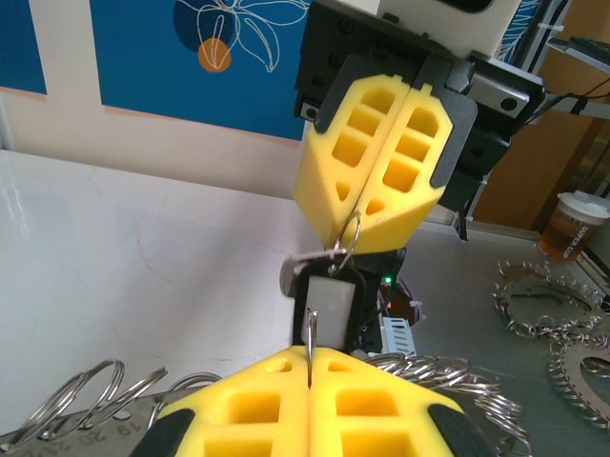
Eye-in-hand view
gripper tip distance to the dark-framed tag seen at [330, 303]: 2.6 cm.
